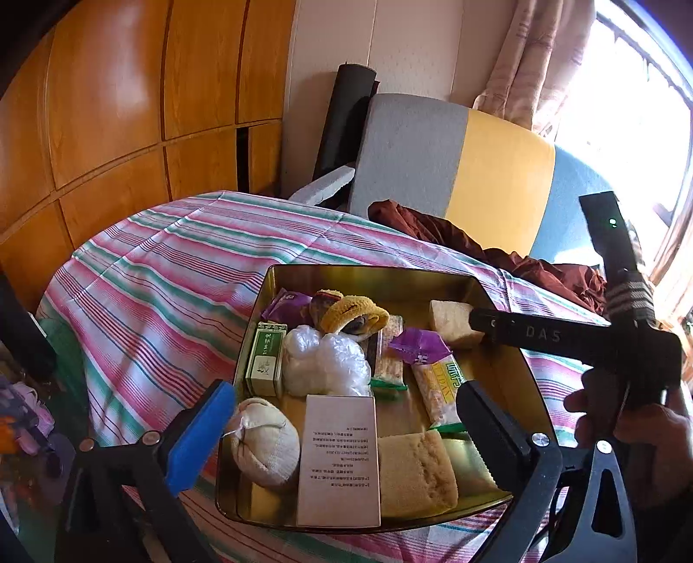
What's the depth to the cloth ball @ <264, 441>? About 0.137 meters.
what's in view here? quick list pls A gold tray on a striped cloth holding a white box, a green and white box, tan sponge-like blocks, snack-style packets, a clear plastic bundle and a tied cloth pouch.
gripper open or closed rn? Open
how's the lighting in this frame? Bright daylight from the window at right blows out that corner, while the rest of the scene is still clearly visible.
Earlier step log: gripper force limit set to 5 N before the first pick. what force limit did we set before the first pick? 5 N
